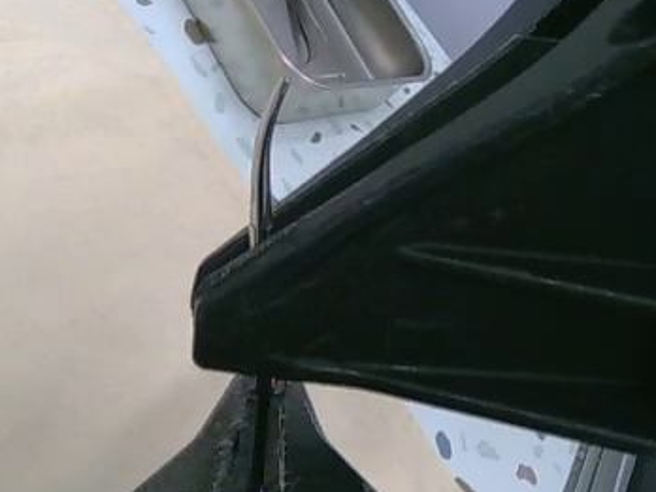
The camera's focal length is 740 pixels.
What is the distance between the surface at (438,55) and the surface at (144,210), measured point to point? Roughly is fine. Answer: approximately 15 in
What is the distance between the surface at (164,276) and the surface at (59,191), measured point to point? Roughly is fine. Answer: approximately 2 in
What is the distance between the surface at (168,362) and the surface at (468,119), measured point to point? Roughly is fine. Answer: approximately 9 in
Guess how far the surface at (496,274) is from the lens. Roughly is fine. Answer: approximately 4 in
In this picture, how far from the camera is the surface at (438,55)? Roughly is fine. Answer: approximately 25 in
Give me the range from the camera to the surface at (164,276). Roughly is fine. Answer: approximately 13 in
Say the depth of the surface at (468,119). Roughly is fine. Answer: approximately 4 in
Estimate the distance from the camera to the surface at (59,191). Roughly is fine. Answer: approximately 12 in
